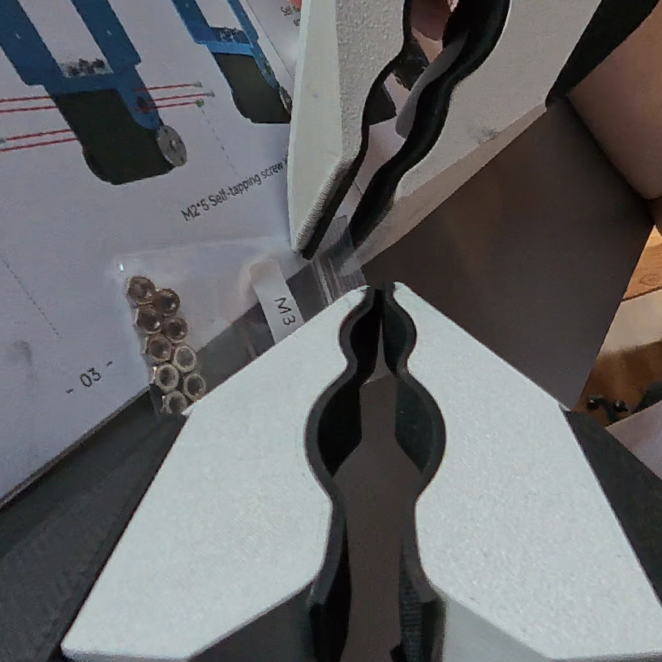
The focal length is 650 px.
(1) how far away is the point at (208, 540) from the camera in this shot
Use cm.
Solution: 7.8 cm
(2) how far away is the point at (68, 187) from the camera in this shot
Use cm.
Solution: 12.4 cm
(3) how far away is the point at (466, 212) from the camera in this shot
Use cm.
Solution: 24.3 cm
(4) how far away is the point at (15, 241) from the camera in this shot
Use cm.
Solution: 11.5 cm
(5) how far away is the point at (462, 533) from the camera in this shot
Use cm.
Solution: 7.5 cm
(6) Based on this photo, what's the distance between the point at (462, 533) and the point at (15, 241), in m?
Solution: 0.088 m
